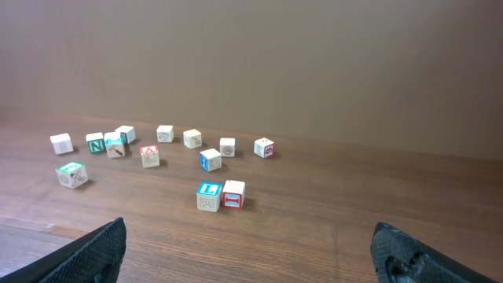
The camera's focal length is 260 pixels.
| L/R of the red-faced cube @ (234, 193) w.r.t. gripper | left |
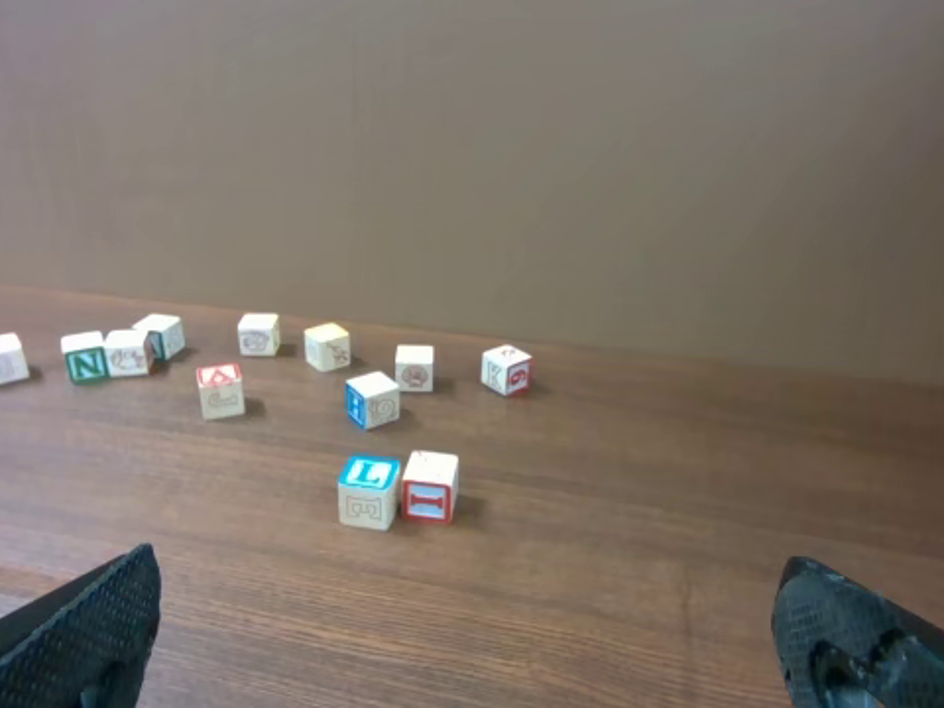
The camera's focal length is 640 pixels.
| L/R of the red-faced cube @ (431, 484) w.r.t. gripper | left |
